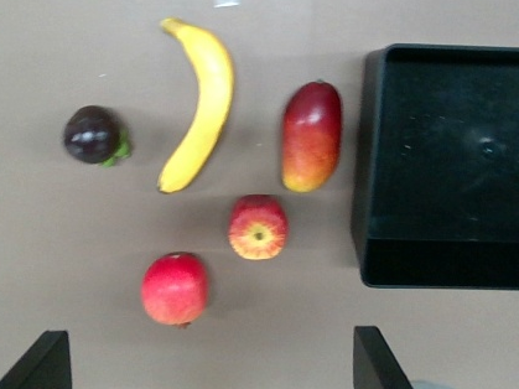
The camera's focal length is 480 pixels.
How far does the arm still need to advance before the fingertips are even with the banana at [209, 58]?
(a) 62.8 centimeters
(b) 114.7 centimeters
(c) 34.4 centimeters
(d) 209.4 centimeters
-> c
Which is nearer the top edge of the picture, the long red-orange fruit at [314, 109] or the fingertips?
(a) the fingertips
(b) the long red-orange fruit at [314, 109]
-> b
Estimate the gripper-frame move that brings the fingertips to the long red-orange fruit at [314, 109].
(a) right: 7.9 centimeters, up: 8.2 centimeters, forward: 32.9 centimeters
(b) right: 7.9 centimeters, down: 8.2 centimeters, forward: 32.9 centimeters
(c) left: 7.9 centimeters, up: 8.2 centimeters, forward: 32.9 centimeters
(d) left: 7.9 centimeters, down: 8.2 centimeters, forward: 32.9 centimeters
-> a
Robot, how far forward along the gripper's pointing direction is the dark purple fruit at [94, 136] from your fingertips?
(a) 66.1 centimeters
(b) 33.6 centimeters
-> b
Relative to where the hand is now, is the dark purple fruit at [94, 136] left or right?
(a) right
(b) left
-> b
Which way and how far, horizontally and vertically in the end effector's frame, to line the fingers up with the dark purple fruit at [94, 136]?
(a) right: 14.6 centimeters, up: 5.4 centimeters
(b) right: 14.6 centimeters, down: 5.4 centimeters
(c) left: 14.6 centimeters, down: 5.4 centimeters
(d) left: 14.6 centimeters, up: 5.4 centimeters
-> d
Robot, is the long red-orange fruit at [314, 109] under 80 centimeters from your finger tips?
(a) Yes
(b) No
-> a
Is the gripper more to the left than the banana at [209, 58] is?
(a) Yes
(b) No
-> b
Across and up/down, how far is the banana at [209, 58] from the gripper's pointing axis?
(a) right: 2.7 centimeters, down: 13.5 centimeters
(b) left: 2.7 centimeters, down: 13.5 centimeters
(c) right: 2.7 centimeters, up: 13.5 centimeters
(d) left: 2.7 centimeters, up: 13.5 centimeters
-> d
